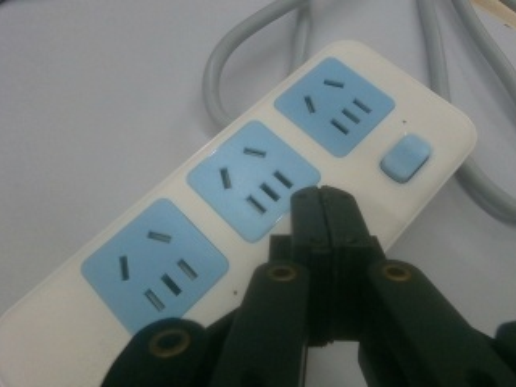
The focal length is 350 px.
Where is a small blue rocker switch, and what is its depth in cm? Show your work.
Pixel: (405, 155)
Endpoints: (393, 146), (418, 169)
Size in the image = √((418 − 393)² + (169 − 146)²) = 34 px
Physical size ≈ 1.2 cm
Depth = focal length × physical size / size in the image = 350 × 1.2 / 34 = 12.4 cm
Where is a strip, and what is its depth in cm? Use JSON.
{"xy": [245, 200], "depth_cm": 11.6}
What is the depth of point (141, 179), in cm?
15.2
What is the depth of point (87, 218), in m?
0.145
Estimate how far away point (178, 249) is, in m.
0.109
